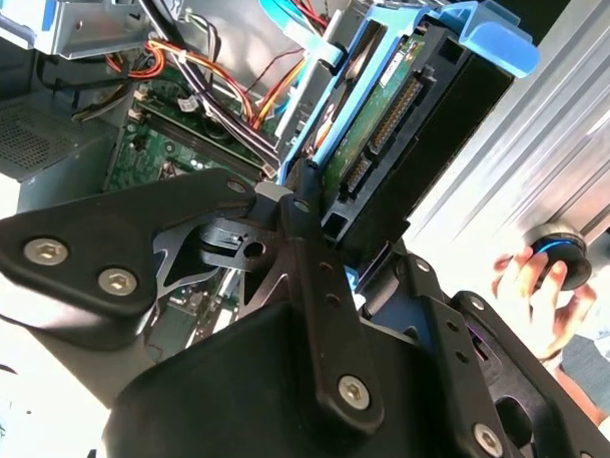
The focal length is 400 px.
Q1. Give the depth of the spot at pixel (491, 53) relative to the camera.
[A] 0.5 in [B] 0.9 in [C] 1.8 in [D] 3.5 in
A1. D

Q2. Work out how far the spot at pixel (425, 117) is from the spot at pixel (44, 100).
[A] 42.0 in [B] 17.1 in [C] 26.8 in [D] 10.9 in
A2. B

Q3. Checking: how far is the spot at pixel (99, 291) from my camera right now?
[A] 4.4 in [B] 2.6 in
A3. B

Q4. Say which is nearer to the lens: the spot at pixel (44, 100) or the spot at pixel (425, 117).
[A] the spot at pixel (425, 117) [B] the spot at pixel (44, 100)
A4. A

Q5. Could you estimate how far the spot at pixel (332, 28) is from the camera?
[A] 4.8 in [B] 9.4 in
A5. B

Q6. Is the separation between the spot at pixel (264, 32) and the camera under 10 in?
[A] No [B] Yes
A6. A

Q7. i need the depth for the spot at pixel (395, 96)
[A] 9.1 in [B] 4.2 in
A7. B

